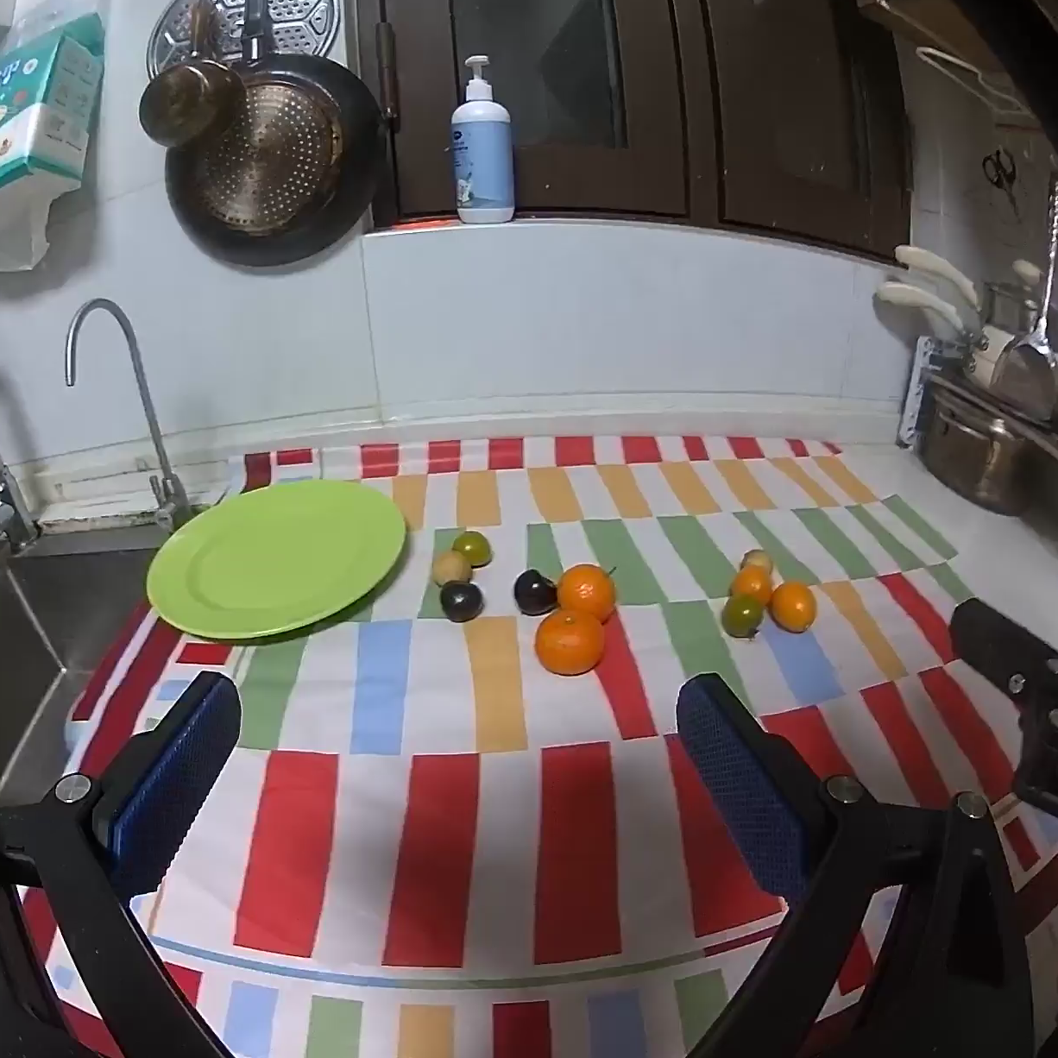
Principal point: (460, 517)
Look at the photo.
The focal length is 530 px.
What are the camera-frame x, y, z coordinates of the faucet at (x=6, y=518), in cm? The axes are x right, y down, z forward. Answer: (-55.5, -1.0, 47.6)
